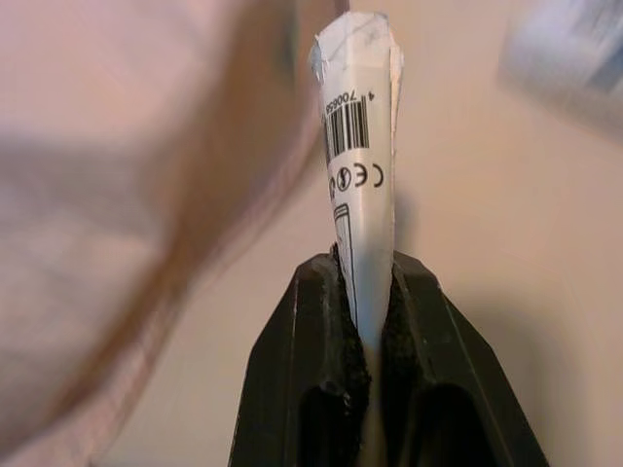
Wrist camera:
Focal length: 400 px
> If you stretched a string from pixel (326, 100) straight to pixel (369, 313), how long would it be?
Approximately 0.044 m
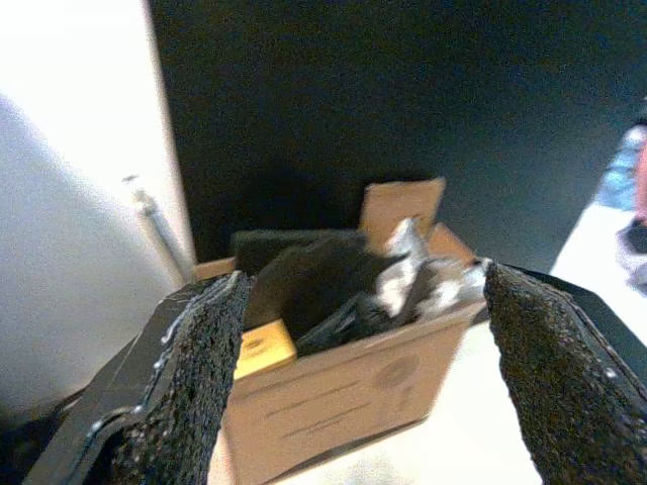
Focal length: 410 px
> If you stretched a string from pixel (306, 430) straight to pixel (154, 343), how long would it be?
Approximately 0.712 m
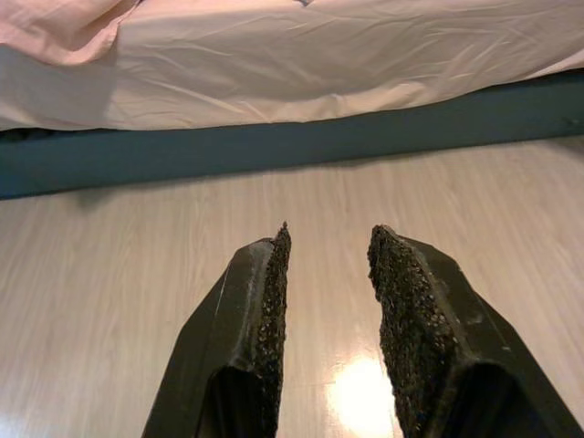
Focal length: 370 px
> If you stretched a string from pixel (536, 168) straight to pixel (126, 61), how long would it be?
Approximately 0.925 m
